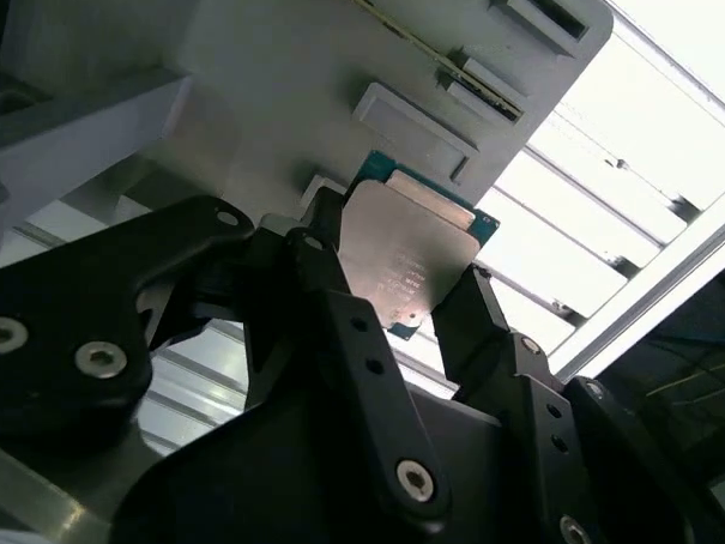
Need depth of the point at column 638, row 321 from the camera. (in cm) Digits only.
26.9

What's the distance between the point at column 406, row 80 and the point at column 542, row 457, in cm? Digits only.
17.1

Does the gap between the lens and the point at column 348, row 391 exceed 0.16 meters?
no

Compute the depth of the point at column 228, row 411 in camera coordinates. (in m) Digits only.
0.318

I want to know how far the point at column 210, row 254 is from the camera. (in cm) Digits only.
9.7

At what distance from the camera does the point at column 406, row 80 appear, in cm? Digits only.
20.4

